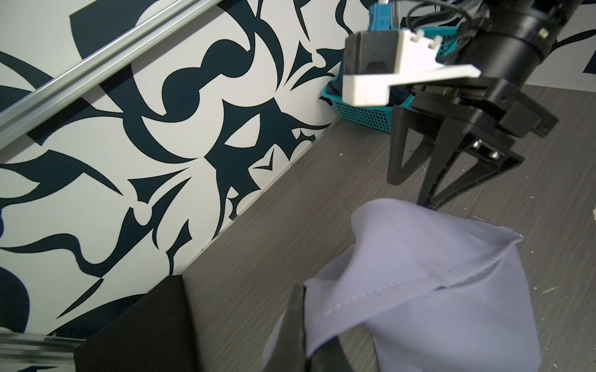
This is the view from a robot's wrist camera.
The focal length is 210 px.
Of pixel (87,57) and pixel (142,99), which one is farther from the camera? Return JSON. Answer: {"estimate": "pixel (142,99)"}
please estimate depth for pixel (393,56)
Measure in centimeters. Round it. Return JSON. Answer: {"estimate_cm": 14}
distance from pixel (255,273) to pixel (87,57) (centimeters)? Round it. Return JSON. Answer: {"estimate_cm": 46}
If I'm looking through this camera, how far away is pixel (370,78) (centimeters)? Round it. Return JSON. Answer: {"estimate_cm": 14}
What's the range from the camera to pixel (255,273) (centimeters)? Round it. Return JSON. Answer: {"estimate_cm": 47}
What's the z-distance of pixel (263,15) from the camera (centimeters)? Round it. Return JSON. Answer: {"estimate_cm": 47}
